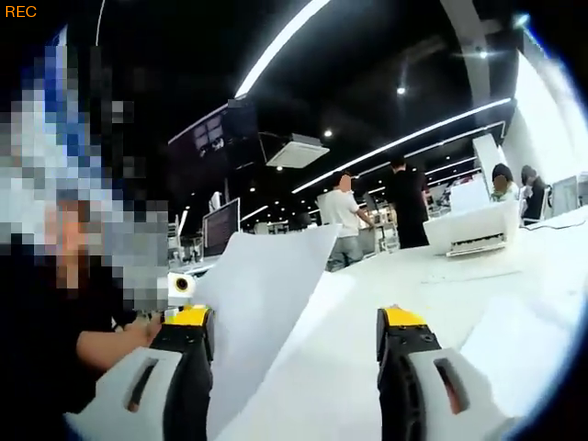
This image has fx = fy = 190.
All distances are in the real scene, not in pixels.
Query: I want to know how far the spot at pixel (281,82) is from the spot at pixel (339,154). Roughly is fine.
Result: approximately 2.5 metres
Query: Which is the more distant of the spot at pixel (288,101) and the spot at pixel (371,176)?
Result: the spot at pixel (371,176)
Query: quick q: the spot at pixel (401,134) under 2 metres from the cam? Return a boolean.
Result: false
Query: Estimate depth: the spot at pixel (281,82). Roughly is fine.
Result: approximately 2.1 metres
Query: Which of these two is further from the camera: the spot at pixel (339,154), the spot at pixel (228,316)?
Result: the spot at pixel (339,154)
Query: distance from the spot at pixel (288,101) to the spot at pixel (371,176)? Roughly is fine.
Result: approximately 4.0 metres
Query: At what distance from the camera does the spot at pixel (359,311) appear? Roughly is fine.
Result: approximately 0.4 metres
